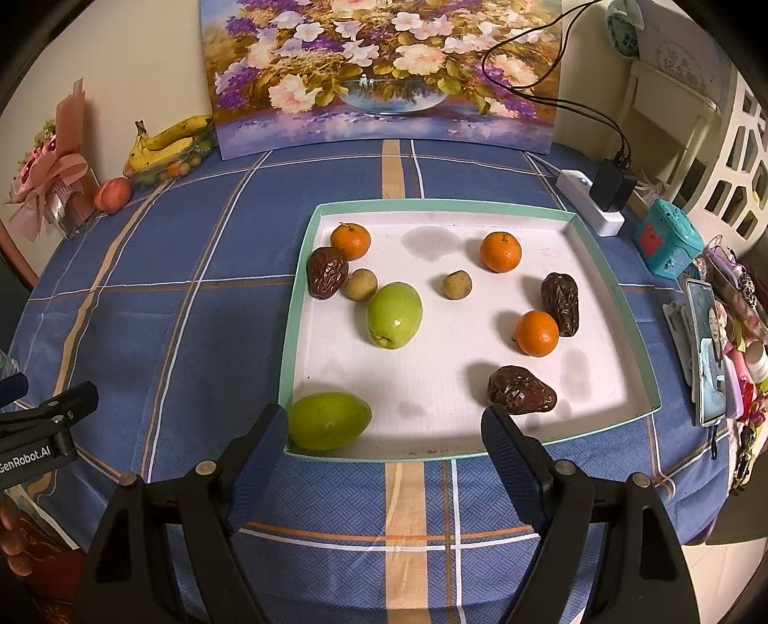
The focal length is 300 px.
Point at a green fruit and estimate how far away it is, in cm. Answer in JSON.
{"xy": [396, 310], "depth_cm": 19.5}
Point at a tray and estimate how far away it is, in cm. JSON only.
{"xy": [422, 390], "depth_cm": 20.2}
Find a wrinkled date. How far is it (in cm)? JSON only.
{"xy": [558, 287], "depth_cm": 21.0}
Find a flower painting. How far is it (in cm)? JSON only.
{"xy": [337, 87], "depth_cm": 33.6}
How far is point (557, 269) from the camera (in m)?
0.258
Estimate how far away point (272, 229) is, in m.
0.294
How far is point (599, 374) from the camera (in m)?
0.201
